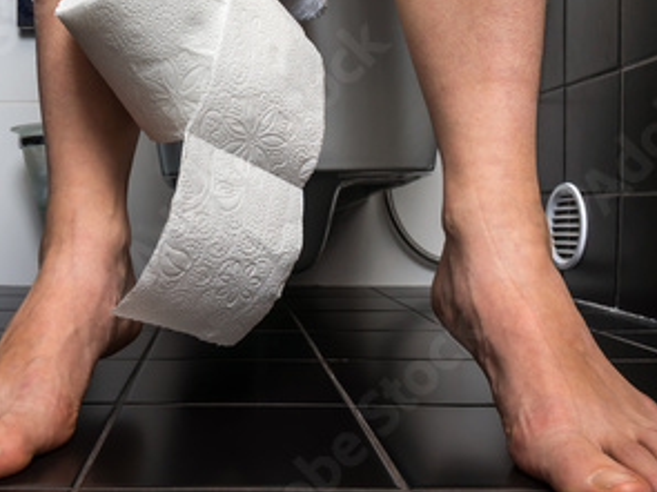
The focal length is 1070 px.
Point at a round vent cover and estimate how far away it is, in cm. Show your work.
Pixel: (566, 225)
Edges: (566, 183), (569, 268)
Apparent size = √((569 − 566)² + (268 − 183)²) = 85 px
Real size ≈ 10.7 cm
Distance from the camera = focal length × real size ÷ apparent size = 1070 × 10.7 ÷ 85 = 134.7 cm
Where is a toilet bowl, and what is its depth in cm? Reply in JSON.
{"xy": [355, 85], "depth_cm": 109.1}
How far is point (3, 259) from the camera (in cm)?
147.3
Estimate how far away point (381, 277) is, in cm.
151.5
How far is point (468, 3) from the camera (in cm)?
72.5
